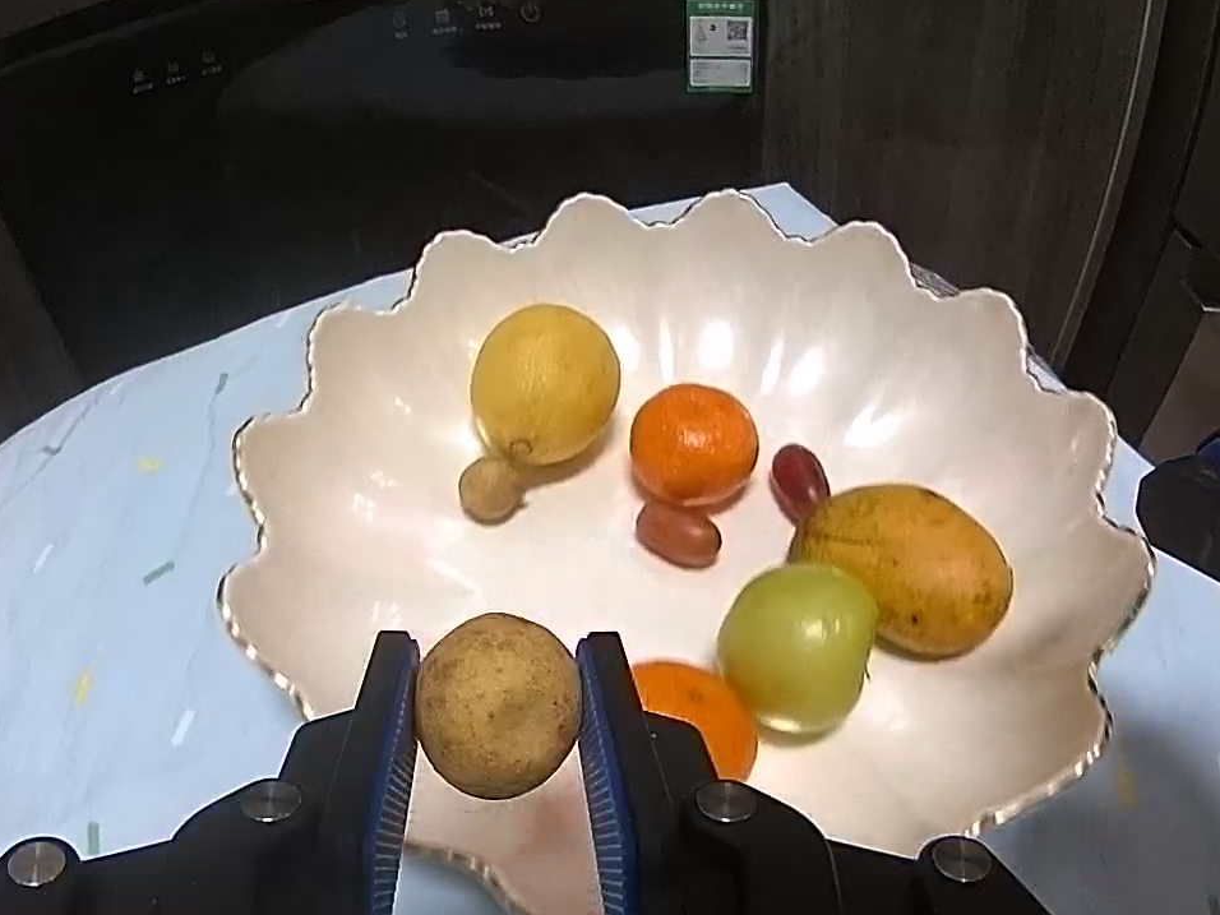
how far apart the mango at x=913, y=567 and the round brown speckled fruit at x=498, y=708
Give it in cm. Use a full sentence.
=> From the mango at x=913, y=567 to the round brown speckled fruit at x=498, y=708 it is 16.2 centimetres.
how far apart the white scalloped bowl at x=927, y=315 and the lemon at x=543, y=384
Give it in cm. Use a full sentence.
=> From the white scalloped bowl at x=927, y=315 to the lemon at x=543, y=384 it is 15.3 centimetres.
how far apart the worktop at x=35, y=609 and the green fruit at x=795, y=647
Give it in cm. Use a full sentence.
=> From the worktop at x=35, y=609 to the green fruit at x=795, y=647 it is 27.9 centimetres.
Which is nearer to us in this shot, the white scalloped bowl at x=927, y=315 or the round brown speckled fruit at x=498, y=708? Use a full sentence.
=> Of the white scalloped bowl at x=927, y=315 and the round brown speckled fruit at x=498, y=708, the one in front from the camera's view is the round brown speckled fruit.
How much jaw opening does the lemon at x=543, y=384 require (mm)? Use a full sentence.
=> In reality, the lemon at x=543, y=384 is 53 millimetres wide.
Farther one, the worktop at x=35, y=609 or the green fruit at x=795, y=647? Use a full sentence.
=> In terms of distance to the camera, between the worktop at x=35, y=609 and the green fruit at x=795, y=647 the larger belongs to the worktop.
